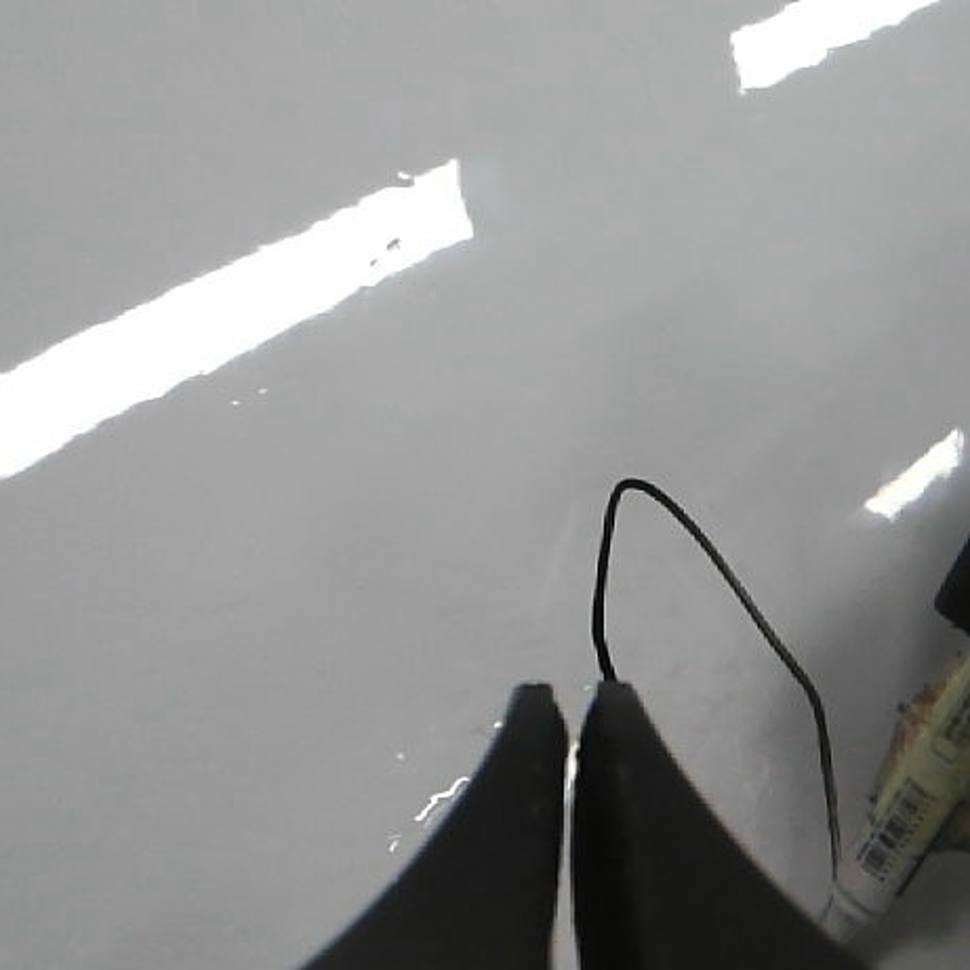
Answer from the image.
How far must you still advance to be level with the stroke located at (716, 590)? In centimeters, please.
14.6 cm from the fingertips.
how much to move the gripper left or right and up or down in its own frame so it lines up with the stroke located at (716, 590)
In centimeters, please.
Move the gripper 4.1 cm to the right and 5.5 cm down.
